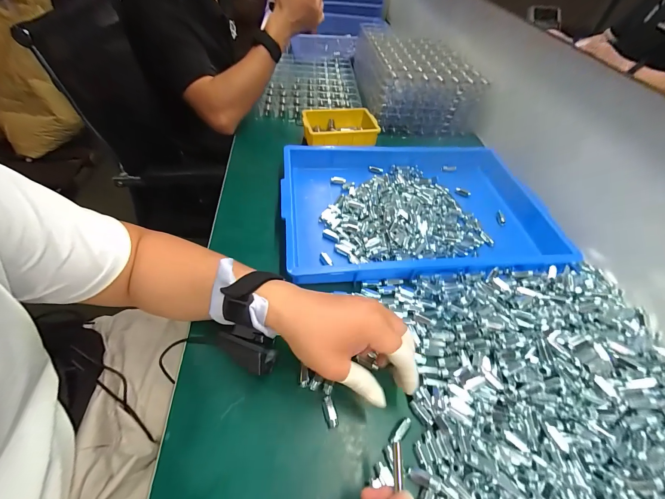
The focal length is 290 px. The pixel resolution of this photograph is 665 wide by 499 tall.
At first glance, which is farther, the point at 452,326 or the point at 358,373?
the point at 452,326

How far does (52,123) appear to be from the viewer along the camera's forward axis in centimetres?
150.9

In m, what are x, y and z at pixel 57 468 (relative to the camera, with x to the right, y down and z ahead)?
(-0.273, 0.217, 0.286)

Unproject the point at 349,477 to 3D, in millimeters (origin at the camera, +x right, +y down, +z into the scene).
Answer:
(16, 213, 269)

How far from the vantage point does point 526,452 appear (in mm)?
280

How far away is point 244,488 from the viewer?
0.257 meters

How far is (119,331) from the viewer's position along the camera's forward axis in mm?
425

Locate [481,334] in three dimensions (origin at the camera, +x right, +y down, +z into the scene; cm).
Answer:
(18.0, 10.3, 35.0)

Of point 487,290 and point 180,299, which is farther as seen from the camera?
point 487,290

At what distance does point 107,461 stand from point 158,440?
5.5 cm

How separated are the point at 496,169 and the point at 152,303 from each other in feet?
2.047

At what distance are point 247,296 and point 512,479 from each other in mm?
294

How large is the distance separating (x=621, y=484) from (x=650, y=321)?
21.5 centimetres

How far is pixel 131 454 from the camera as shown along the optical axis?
369 mm

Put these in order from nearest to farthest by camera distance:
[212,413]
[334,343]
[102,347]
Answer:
[334,343], [212,413], [102,347]

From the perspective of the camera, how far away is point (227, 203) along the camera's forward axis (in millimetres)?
767

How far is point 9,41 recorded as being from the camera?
144.4 cm

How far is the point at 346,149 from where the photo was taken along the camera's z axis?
551 mm

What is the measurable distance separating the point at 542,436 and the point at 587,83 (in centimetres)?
54.3

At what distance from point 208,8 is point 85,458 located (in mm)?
812

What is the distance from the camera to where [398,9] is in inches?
47.10

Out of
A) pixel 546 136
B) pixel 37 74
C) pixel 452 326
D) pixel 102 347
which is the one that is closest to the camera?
pixel 452 326

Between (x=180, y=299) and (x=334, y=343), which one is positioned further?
(x=180, y=299)
